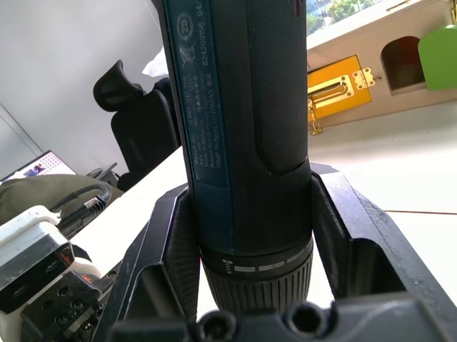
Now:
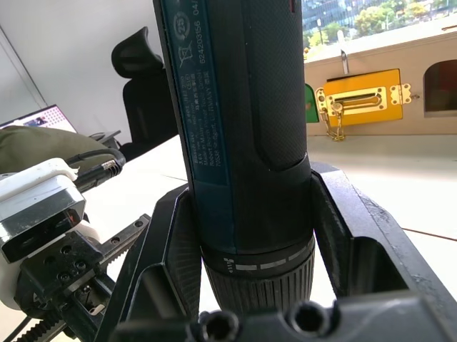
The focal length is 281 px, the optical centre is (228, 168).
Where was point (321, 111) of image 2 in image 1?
hidden
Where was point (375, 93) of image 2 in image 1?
[340, 82]
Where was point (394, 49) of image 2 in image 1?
[347, 37]
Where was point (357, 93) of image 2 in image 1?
[323, 86]
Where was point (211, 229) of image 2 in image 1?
on the gripper
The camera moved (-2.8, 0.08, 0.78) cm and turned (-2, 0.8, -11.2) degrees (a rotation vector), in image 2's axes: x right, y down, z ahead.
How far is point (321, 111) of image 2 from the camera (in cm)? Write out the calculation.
In image 1: hidden, so can't triangulate
Depth ~ 41.1 cm
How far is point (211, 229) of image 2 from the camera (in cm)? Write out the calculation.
In image 1: it moves with the camera, so can't triangulate
Depth ~ 7.9 cm
